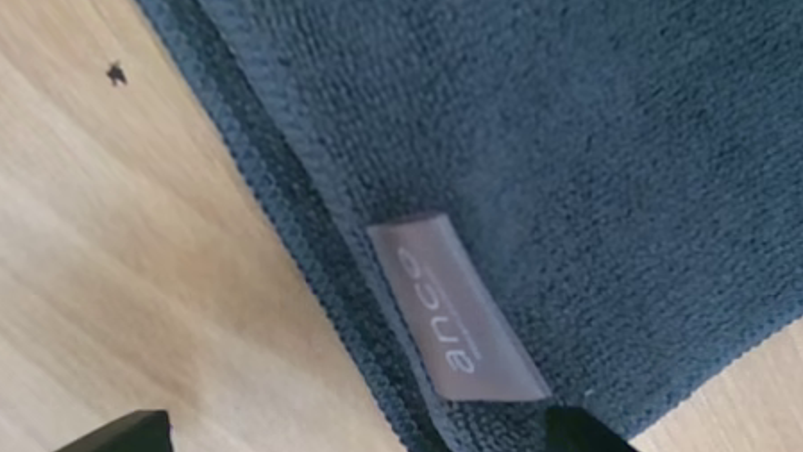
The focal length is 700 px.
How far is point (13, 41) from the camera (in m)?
0.111
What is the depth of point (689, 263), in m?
0.143
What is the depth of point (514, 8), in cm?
12.3
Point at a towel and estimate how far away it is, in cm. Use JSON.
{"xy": [653, 52], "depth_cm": 13.2}
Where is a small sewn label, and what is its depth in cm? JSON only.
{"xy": [456, 309], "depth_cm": 12.9}
